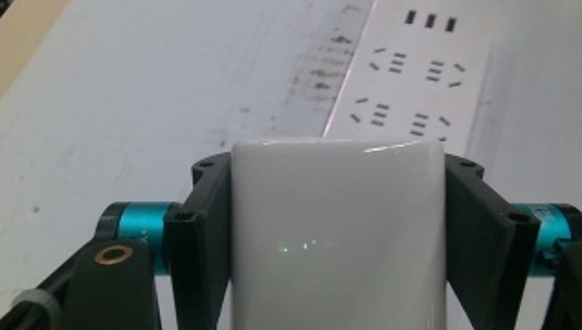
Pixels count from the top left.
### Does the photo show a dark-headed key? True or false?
False

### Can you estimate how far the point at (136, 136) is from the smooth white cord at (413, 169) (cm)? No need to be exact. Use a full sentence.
No smooth white cord in view, so I can't say.

### What's the camera depth reading for the power strip (cm)? No need to be exact. Tell me briefly.
The camera is 27 cm from the power strip.

